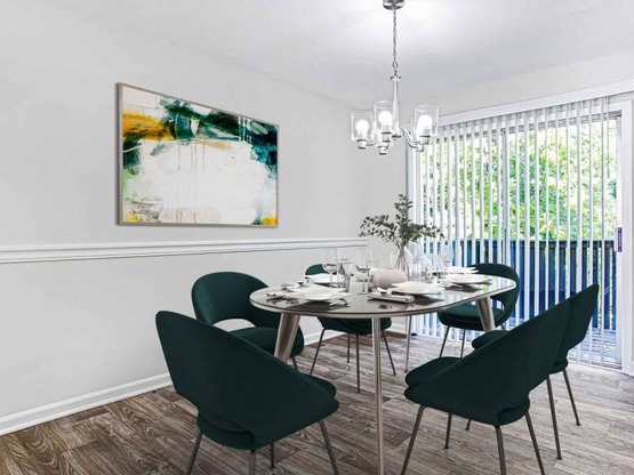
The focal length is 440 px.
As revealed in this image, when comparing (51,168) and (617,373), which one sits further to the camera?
(617,373)

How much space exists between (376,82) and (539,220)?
1775 mm

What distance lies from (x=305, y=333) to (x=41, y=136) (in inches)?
97.8

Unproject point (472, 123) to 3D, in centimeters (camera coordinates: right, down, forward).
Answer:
(139, -101, 384)

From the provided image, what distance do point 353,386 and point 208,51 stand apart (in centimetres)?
251

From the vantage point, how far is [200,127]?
3.12 m

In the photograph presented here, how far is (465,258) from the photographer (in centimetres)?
387

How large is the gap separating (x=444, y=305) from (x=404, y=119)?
2988 mm

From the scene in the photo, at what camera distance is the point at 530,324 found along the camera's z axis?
4.23 ft

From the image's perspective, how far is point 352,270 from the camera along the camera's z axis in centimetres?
230

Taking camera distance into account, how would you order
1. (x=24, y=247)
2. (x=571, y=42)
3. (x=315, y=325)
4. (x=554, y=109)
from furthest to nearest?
(x=315, y=325) → (x=554, y=109) → (x=571, y=42) → (x=24, y=247)

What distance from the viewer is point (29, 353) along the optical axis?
7.83ft

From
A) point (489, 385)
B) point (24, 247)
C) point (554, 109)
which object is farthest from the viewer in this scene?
point (554, 109)

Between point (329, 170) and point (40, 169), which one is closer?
point (40, 169)

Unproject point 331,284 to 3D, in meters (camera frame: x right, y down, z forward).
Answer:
(0.07, 0.22, 2.05)

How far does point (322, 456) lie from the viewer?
2012 mm

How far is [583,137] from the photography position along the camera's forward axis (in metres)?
3.27

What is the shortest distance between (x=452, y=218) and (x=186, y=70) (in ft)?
8.30

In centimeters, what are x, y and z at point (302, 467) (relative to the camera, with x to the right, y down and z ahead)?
(-6, 101, 192)

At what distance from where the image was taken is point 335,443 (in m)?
2.11

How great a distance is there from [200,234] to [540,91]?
2891 mm

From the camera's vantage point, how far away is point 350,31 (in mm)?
2722

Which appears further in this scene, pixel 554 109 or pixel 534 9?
pixel 554 109
